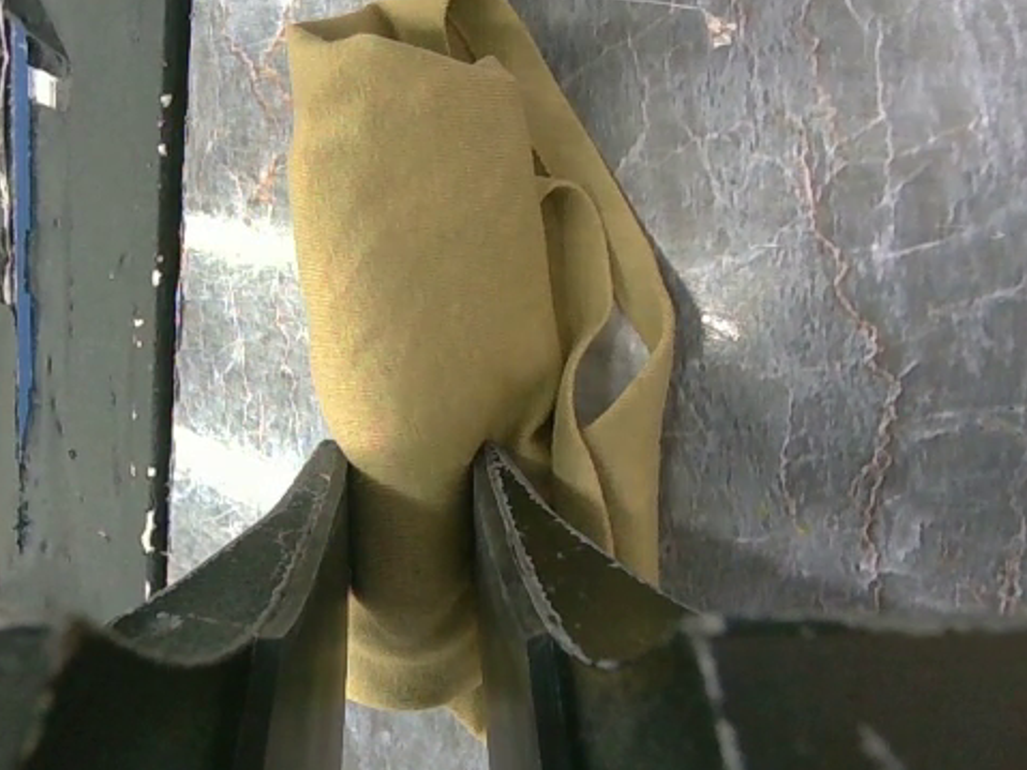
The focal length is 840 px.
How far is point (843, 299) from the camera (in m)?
0.123
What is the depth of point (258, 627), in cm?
7.5
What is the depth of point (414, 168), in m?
0.123
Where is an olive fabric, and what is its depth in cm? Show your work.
Pixel: (470, 239)
Endpoints: (313, 375), (671, 331)
Size in pixels = sqrt((671 - 313)^2 + (375 - 331)^2) = 361 px
Real size: about 5.8 cm
Distance = focal length * real size / size in pixels = 840 * 5.8 / 361 = 13.5 cm
